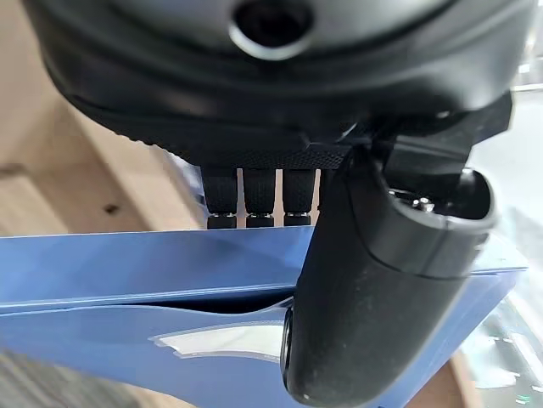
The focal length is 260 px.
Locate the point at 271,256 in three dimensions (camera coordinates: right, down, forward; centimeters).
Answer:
(-0.5, 1.9, 11.3)

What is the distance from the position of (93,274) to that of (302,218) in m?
0.099

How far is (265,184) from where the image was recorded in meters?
0.129

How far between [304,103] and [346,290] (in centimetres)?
4.5

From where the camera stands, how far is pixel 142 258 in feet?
0.367

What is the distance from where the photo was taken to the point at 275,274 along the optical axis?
0.344 ft

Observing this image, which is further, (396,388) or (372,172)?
(396,388)

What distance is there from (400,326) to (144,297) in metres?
0.091

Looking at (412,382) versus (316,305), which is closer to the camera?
(316,305)

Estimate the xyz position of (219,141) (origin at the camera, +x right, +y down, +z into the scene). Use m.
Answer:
(-0.016, -0.018, 0.064)

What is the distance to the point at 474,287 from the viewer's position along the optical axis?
4.51 inches

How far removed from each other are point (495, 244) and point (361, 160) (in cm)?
10.2

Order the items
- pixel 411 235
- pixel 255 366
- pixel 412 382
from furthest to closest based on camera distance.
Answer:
pixel 412 382 → pixel 255 366 → pixel 411 235

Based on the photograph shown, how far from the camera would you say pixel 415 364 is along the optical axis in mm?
160

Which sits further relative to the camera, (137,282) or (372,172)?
(137,282)

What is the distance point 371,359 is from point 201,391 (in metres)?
0.125

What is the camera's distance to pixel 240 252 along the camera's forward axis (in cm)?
11.5

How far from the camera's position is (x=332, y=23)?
3.9 centimetres

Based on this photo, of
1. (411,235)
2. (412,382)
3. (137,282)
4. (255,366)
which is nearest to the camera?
(411,235)

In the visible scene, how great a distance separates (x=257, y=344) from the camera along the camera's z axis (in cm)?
11.9

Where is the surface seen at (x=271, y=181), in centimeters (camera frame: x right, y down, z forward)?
(-0.6, -1.6, 12.8)

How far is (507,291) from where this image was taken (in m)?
0.118
